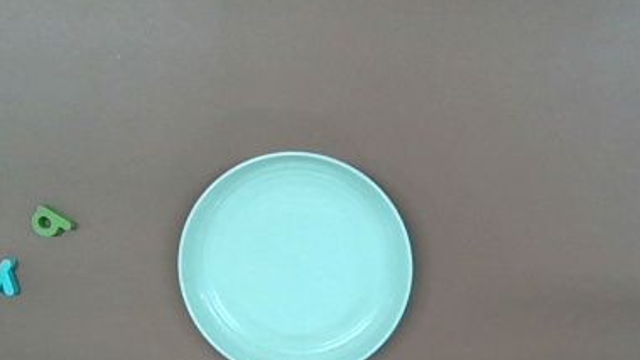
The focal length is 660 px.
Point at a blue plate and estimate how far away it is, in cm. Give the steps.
Location: (294, 259)
Edge pixels: (179, 266), (411, 266)
Size in pixels = 411 − 179 = 232 px
Real size ≈ 19.7 cm
Distance from the camera = focal length × real size ÷ size in pixels = 660 × 19.7 ÷ 232 = 56.0 cm
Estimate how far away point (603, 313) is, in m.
0.583
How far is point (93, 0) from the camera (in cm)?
53.3
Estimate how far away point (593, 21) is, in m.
0.532
